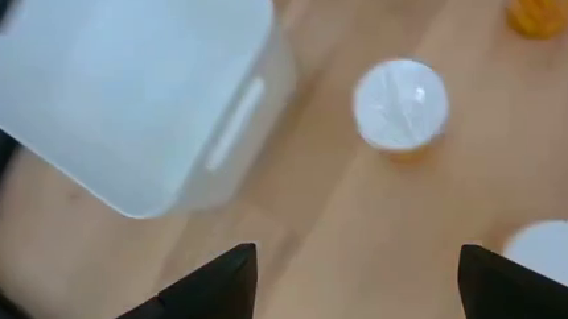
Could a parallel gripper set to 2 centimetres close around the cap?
no
